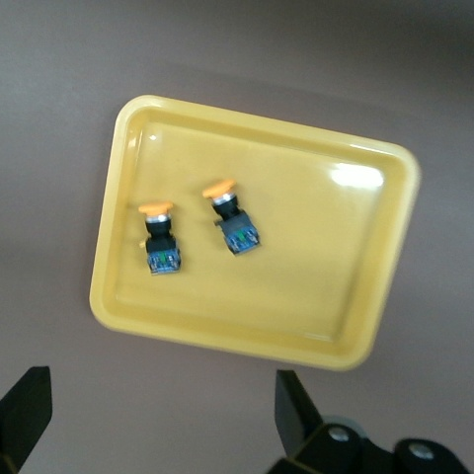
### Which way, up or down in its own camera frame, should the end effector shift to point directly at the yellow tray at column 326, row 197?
up

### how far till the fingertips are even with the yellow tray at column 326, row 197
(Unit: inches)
11.4

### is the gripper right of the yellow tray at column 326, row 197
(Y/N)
N

